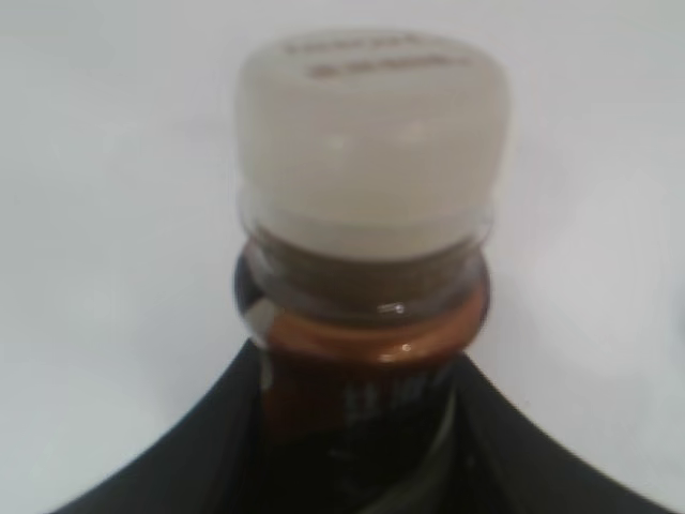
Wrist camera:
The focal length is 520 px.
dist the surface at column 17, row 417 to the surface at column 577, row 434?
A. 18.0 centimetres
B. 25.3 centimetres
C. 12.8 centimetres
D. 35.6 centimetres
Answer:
A
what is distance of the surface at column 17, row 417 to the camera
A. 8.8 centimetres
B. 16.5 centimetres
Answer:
B
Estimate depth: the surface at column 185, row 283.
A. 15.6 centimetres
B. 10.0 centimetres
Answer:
A
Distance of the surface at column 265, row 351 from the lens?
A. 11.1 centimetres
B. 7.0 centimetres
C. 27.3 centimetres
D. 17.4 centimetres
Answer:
A
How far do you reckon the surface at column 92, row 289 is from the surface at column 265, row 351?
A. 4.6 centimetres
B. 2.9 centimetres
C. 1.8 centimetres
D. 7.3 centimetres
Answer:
D
